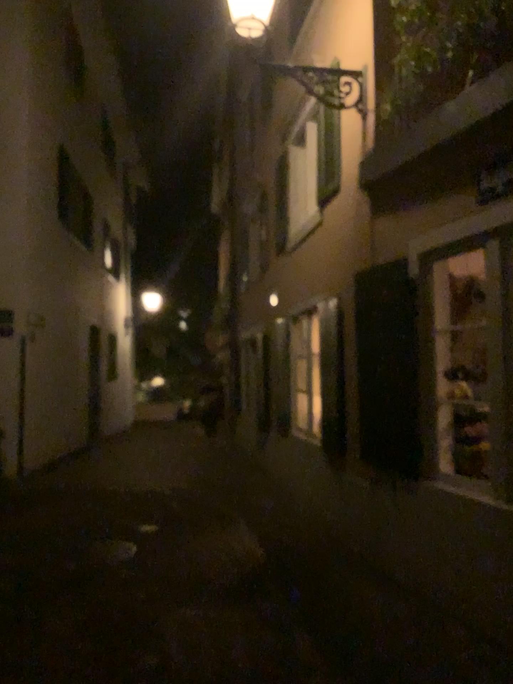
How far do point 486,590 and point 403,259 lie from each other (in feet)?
7.16

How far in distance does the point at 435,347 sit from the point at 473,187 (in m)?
1.10

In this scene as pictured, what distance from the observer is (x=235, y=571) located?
182 inches

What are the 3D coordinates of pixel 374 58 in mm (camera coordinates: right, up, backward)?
(936, 2177, -4586)

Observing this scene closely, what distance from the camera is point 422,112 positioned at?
3.81 metres

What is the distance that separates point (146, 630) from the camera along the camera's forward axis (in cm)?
357

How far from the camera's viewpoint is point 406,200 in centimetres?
409

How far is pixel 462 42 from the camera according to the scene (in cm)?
321

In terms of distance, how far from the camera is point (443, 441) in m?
3.93

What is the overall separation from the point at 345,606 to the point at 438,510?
2.94ft

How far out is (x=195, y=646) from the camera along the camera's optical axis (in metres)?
3.36

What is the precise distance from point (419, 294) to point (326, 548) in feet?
7.80

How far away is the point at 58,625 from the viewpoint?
3.68m

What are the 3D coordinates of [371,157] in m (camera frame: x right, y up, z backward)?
(0.88, 1.34, -4.39)

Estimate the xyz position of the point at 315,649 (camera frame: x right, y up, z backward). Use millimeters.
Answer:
(338, -1780, -3285)

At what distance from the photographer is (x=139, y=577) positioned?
4543 millimetres
